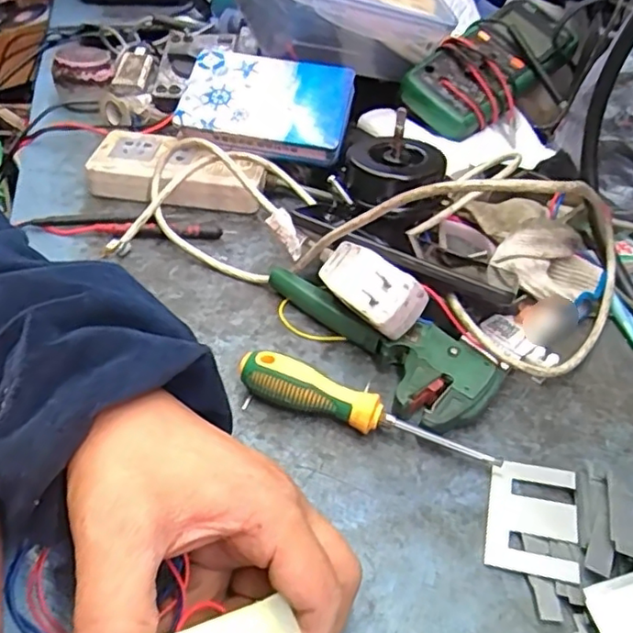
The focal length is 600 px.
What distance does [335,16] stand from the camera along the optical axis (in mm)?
536

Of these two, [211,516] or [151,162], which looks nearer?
[211,516]

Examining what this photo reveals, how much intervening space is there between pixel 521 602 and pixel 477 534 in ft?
0.12

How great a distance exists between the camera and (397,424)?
0.35 metres

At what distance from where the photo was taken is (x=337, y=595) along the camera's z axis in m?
0.24

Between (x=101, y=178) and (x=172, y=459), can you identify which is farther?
(x=101, y=178)

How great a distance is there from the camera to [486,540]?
31.0 centimetres

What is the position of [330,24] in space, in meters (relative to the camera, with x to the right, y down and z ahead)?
(0.013, -0.265, 0.546)

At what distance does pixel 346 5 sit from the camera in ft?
1.77

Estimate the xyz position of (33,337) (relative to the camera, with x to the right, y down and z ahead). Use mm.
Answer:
(-119, 9, 253)

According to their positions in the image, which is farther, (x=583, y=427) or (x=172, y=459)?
(x=583, y=427)

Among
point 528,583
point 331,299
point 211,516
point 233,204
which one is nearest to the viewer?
point 211,516

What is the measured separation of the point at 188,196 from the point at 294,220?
0.456 ft

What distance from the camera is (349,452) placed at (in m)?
0.35

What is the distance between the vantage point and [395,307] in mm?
359

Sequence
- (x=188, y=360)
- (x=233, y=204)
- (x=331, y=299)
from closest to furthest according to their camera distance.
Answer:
(x=188, y=360) → (x=331, y=299) → (x=233, y=204)

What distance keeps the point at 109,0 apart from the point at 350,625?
97.6cm

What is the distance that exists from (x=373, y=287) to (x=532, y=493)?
14.6 cm

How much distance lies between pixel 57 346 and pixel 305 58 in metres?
0.43

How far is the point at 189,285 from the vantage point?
1.457 ft

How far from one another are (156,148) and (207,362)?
32.3 cm

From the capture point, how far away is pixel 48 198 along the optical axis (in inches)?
20.76

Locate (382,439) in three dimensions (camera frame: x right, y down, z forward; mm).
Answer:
(39, 73, 355)
